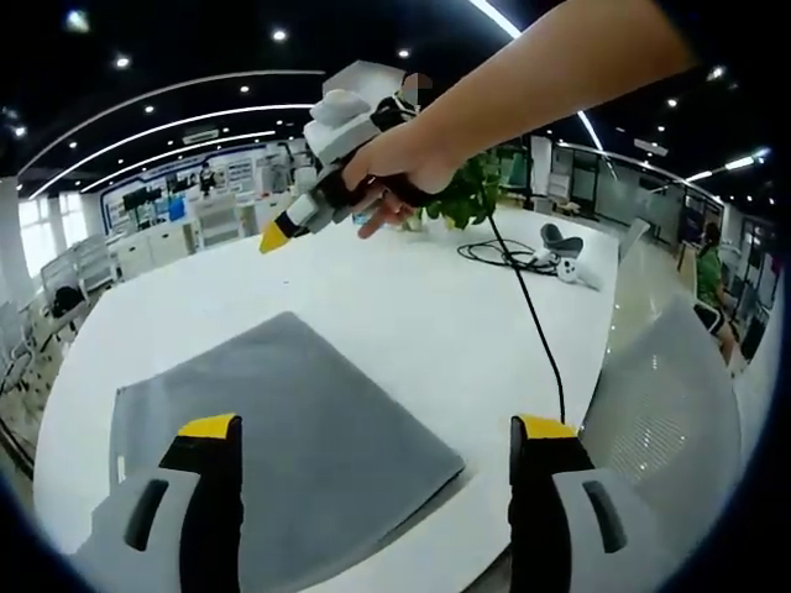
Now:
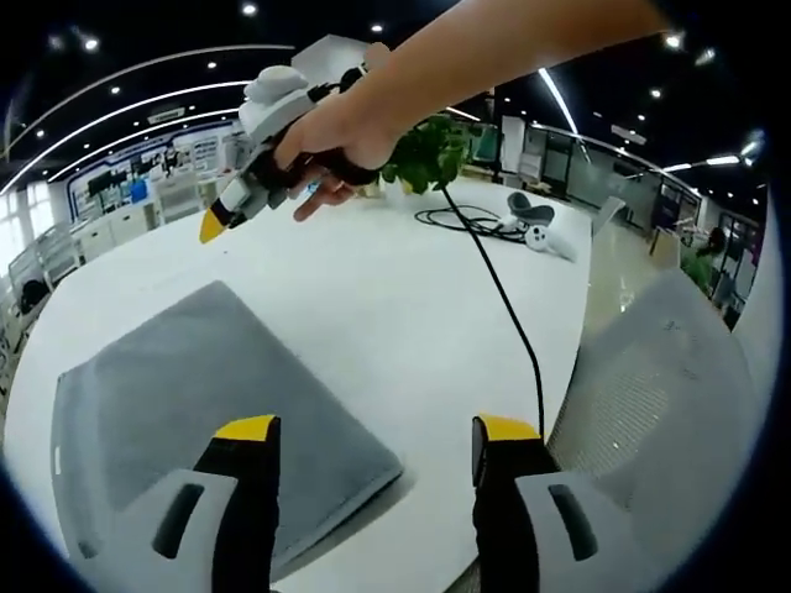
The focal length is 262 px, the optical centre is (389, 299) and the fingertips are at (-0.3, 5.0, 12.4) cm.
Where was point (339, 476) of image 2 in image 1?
[417, 472]
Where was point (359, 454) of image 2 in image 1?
[429, 455]
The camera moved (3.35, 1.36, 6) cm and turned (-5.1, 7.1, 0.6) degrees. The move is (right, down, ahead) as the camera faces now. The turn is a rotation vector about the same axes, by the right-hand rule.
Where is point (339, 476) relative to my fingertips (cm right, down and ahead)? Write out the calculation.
In image 1: (417, 472)
Lens distortion: too large to triangulate
Estimated depth ≈ 14.2 cm
Right of the camera ≈ -3.3 cm
Down from the camera ≈ 11.7 cm
Offset = (right, down, depth) − fingertips = (-3.3, 11.7, 14.2) − (-0.3, 5.0, 12.4) = (-3.0, 6.7, 1.8) cm
If I closed now, would that point be between the fingertips? no
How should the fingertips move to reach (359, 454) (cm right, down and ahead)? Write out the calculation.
In image 1: (429, 455)
Lens distortion: too large to triangulate
Estimated depth ≈ 15.7 cm
Right of the camera ≈ -2.1 cm
Down from the camera ≈ 10.6 cm
Offset = (right, down, depth) − fingertips = (-2.1, 10.6, 15.7) − (-0.3, 5.0, 12.4) = (-1.8, 5.6, 3.3) cm
If I closed now, would that point be between the fingertips? no
